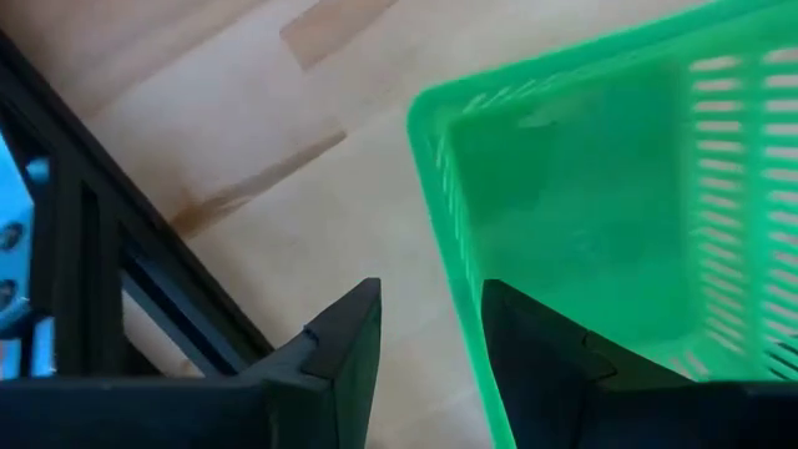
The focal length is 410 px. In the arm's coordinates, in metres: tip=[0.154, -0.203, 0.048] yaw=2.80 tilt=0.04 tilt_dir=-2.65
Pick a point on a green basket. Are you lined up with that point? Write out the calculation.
Green basket: pixel (605, 154)
Where the gripper would land: (421, 218)
Gap right in the picture ≈ 0.075 m
Gap up in the picture ≈ 0.030 m
Picture right, in the arm's axes = (cos(yaw), sin(yaw)) = (cos(2.80), sin(2.80)) = (-0.942, 0.335)
Picture up, in the arm's axes = (-sin(yaw), cos(yaw)) = (-0.335, -0.942)
Move = gap right × picture right + gap up × picture up = 0.075 × (-0.942, 0.335) + 0.030 × (-0.335, -0.942) = (-0.081, -0.003) m
Target = tip + move = (0.154, -0.203) + (-0.081, -0.003) = (0.073, -0.206) m
Length of the move = √((-0.081)² + (-0.003)²) = 0.081 m
Lined up (within 0.02 m)? 0.081 ≥ 0.02, so no
